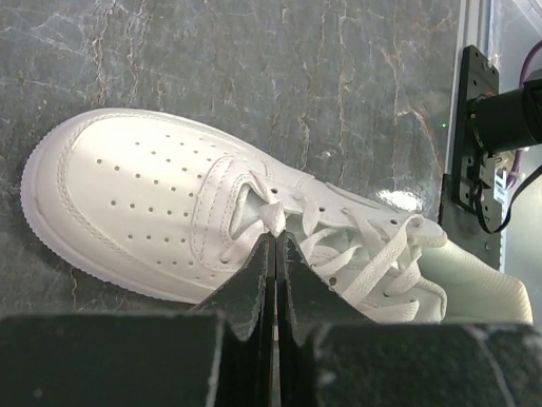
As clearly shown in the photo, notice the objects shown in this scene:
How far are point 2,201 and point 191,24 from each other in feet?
0.507

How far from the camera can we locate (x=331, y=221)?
0.201 metres

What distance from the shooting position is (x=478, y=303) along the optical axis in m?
0.263

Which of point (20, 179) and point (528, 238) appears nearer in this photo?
point (20, 179)

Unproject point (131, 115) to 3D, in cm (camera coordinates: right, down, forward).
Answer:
(-6.4, -4.1, 19.0)

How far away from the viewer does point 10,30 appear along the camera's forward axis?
20.5 cm

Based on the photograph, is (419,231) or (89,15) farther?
(89,15)

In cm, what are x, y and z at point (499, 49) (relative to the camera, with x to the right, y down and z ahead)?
(30.4, -20.6, 53.2)

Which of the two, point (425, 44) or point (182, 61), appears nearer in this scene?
point (182, 61)

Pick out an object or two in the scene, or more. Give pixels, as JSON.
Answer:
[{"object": "crossed laces", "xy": [381, 252]}]

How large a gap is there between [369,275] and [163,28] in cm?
19.2

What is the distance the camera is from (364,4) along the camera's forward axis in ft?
1.235

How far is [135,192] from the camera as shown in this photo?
176mm

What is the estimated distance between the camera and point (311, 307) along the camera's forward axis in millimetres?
85

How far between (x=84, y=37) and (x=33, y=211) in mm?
106

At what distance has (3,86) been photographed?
20.1 centimetres

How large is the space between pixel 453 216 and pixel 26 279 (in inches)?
14.78

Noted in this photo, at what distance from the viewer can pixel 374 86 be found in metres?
0.371
